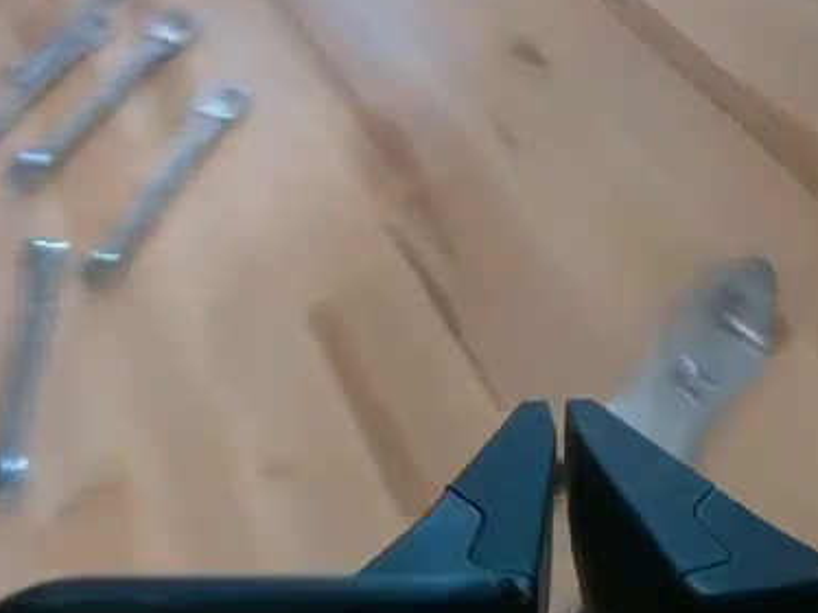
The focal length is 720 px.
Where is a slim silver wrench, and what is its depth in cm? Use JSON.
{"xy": [224, 103], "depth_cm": 32.7}
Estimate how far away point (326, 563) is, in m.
0.229
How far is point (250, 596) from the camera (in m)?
0.036
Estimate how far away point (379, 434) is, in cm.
24.1
